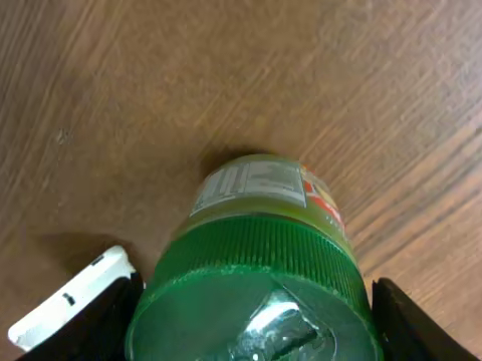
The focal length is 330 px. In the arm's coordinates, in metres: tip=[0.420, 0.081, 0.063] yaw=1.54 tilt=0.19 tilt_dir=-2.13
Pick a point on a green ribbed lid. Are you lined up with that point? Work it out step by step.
Green ribbed lid: pixel (243, 256)
Going straight down, the gripper lands at: (247, 298)
Offset right in the image ≈ 0.001 m
Offset up in the image ≈ 0.022 m
Image right, in the arm's axes = (cos(yaw), sin(yaw)) = (cos(1.54), sin(1.54)) = (0.031, 1.000)
Image up, in the arm's axes = (-sin(yaw), cos(yaw)) = (-1.000, 0.031)
Move = offset right × image right + offset up × image up = 0.001 × (0.031, 1.000) + 0.022 × (-1.000, 0.031) = (-0.022, 0.002) m
Goal = tip + move = (0.420, 0.081) + (-0.022, 0.002) = (0.398, 0.083) m
Distance to move = √((-0.022)² + 0.002²) = 0.022 m
Lined up (within 0.02 m)? 0.022 ≥ 0.02, so no
